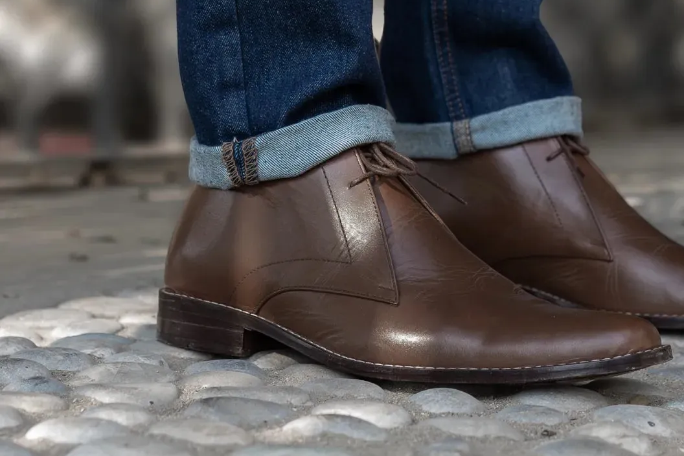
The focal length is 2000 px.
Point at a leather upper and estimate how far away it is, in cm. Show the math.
Position in the image: (375, 278)
Endpoints: (181, 224), (659, 344)
Size in pixels = √((659 - 181)² + (344 - 224)²) = 493 px
Actual size ≈ 28.4 cm
Depth = focal length × actual size / size in pixels = 2000 × 28.4 / 493 = 115.2 cm
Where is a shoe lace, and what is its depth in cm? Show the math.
Position in the image: (396, 171)
Endpoints: (359, 152), (464, 205)
Size in pixels = √((464 - 359)² + (205 - 152)²) = 118 px
Actual size ≈ 7.0 cm
Depth = focal length × actual size / size in pixels = 2000 × 7.0 / 118 = 118.6 cm
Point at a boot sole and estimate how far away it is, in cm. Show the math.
Position in the image: (262, 335)
Endpoints: (161, 327), (670, 358)
Size in pixels = √((670 - 161)² + (358 - 327)²) = 510 px
Actual size ≈ 30.0 cm
Depth = focal length × actual size / size in pixels = 2000 × 30.0 / 510 = 117.6 cm
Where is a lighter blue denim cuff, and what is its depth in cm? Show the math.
Position in the image: (287, 147)
Endpoints: (188, 174), (392, 120)
Size in pixels = √((392 - 188)² + (174 - 120)²) = 211 px
Actual size ≈ 12.4 cm
Depth = focal length × actual size / size in pixels = 2000 × 12.4 / 211 = 117.5 cm
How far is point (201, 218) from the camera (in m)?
1.197
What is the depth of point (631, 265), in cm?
126.6
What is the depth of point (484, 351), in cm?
110.0
